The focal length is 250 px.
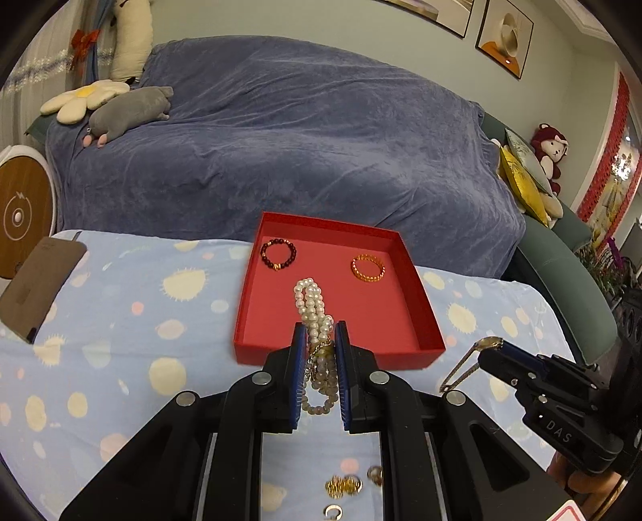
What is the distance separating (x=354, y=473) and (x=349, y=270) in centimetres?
29.8

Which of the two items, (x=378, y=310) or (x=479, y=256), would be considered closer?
(x=378, y=310)

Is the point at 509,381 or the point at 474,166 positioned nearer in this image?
the point at 509,381

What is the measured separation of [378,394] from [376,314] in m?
0.283

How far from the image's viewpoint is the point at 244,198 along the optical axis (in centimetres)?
74.0

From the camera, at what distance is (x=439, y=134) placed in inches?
42.59

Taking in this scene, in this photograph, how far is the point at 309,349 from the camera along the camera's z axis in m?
0.121

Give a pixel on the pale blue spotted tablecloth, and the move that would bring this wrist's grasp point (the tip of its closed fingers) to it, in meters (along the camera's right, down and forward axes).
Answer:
[120, 320], offset (-0.259, 0.030, 0.105)

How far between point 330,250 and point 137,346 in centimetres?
33.4

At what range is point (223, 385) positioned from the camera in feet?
0.751

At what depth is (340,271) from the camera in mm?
396

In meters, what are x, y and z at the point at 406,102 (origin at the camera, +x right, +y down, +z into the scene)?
(0.440, -0.871, 1.033)

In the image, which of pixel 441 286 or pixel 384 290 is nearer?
pixel 384 290

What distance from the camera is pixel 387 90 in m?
0.993

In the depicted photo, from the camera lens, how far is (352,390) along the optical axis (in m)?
0.075

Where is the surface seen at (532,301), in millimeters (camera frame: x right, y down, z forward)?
(547, 85, 473)

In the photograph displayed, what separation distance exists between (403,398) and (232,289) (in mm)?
297

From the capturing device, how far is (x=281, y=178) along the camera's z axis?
0.729m
